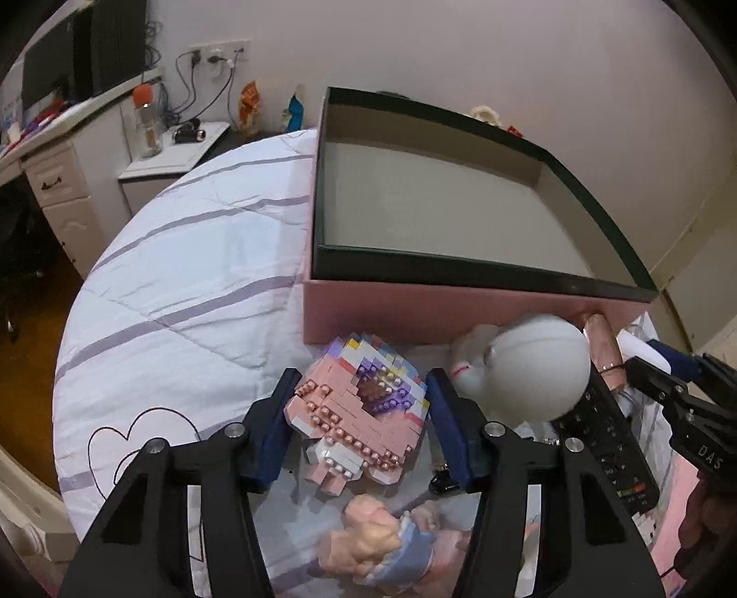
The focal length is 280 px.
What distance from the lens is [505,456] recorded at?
0.062 m

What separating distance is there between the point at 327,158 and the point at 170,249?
0.154 m

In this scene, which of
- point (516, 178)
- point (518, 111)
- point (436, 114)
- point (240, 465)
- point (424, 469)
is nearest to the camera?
point (240, 465)

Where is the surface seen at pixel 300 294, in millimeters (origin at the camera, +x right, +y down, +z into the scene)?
(-31, -4, 144)

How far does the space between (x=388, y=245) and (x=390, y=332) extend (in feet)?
0.222

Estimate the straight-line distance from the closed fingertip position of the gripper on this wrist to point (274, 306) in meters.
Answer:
0.054

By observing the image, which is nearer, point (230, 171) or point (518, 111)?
point (230, 171)

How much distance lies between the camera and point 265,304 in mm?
136

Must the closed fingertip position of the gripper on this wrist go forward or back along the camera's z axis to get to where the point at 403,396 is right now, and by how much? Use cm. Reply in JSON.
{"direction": "back", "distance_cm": 2.8}

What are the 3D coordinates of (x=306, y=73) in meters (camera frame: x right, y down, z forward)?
(-0.198, -0.818, 0.758)

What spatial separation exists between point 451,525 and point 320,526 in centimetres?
5.6

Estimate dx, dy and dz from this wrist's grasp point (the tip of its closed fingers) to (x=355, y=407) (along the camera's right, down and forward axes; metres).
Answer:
(-0.002, 0.001, -0.039)

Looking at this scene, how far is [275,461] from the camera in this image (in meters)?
0.075

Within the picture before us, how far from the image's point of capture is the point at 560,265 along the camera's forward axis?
21.2cm

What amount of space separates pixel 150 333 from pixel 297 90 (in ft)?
3.019

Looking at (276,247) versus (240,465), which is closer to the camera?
(240,465)

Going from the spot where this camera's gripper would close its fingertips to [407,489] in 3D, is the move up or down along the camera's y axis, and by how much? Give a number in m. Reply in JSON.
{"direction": "down", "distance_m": 0.043}

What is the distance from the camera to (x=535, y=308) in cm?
12.5

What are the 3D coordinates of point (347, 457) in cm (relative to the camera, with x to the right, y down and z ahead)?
(-0.5, 5.1, 8.3)

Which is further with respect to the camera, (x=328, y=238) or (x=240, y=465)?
(x=328, y=238)

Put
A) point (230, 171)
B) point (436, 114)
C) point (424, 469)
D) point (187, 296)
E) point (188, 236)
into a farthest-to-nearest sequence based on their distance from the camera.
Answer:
point (436, 114) > point (230, 171) > point (188, 236) > point (187, 296) > point (424, 469)

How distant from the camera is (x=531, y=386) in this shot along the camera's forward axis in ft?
0.267

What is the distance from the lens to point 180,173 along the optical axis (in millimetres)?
651

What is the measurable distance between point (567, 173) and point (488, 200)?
13.6cm

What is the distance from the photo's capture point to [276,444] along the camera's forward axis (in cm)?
7.8

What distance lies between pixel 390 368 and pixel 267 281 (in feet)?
0.261

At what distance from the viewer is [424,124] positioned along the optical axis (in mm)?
254
